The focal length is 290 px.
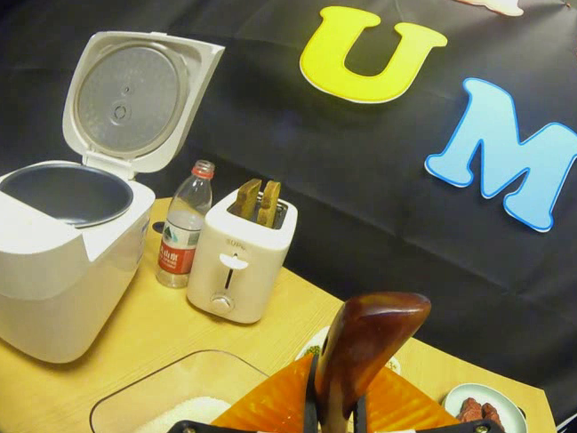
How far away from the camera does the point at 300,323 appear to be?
1.436ft

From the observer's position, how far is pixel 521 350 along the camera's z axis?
0.44m

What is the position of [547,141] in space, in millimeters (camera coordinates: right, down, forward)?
(550, -207, 413)

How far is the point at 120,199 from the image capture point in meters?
0.32

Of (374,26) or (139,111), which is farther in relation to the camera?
(374,26)

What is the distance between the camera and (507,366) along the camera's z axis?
451 millimetres

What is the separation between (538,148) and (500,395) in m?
0.57

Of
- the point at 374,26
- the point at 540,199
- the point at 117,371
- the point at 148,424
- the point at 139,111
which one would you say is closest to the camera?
the point at 148,424

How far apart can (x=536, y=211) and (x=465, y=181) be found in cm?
18.4

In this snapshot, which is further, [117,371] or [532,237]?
[532,237]

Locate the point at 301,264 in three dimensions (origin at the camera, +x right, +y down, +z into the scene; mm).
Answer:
(30, 126, 655)

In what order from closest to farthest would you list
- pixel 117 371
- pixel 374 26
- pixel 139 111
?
1. pixel 117 371
2. pixel 139 111
3. pixel 374 26

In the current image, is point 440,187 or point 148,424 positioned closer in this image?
point 148,424

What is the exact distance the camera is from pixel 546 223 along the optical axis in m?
0.43

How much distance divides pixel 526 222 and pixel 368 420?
610 millimetres

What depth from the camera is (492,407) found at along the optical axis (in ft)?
0.88

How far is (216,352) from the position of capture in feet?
1.07

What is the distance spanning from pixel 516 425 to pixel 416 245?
0.46 metres

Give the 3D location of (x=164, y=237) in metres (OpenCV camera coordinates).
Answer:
(-0.182, 0.032, 0.391)

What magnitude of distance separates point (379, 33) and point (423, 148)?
0.35 m

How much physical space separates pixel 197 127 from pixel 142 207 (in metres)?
0.49

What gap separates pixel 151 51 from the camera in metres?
0.29

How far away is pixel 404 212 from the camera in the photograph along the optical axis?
0.56 metres
